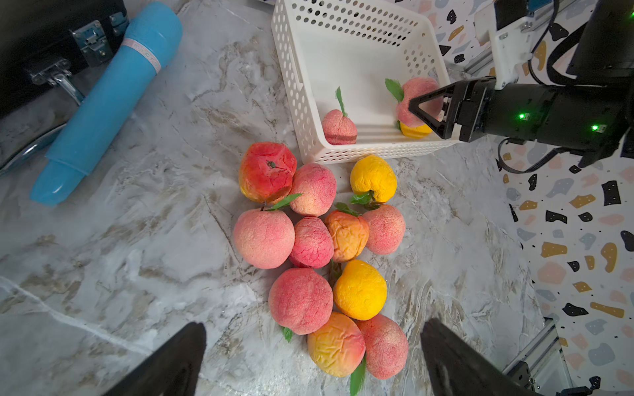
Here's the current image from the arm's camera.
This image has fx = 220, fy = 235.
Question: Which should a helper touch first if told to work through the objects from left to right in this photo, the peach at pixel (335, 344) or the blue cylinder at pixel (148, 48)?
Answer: The blue cylinder

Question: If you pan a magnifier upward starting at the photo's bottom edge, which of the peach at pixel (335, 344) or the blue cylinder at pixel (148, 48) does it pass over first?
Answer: The peach

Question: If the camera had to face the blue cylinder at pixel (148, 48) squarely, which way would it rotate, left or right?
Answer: Left

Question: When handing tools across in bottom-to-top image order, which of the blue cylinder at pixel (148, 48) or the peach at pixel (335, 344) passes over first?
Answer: The peach

